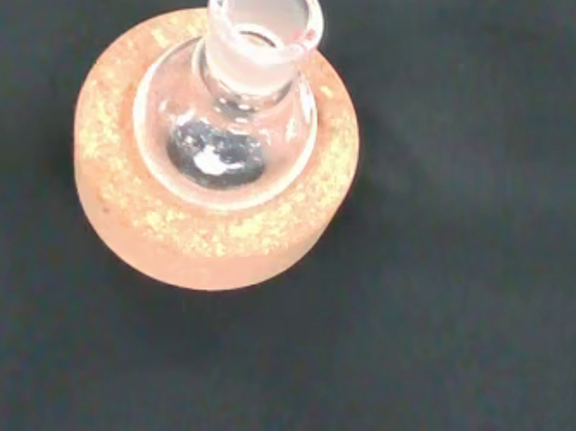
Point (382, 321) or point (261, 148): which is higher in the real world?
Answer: point (261, 148)
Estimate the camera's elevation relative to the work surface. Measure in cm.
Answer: 30.1cm
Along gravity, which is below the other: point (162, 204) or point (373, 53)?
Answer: point (373, 53)
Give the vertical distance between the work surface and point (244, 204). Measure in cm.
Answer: 2.8cm
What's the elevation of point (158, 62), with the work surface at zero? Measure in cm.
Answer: 3.9cm
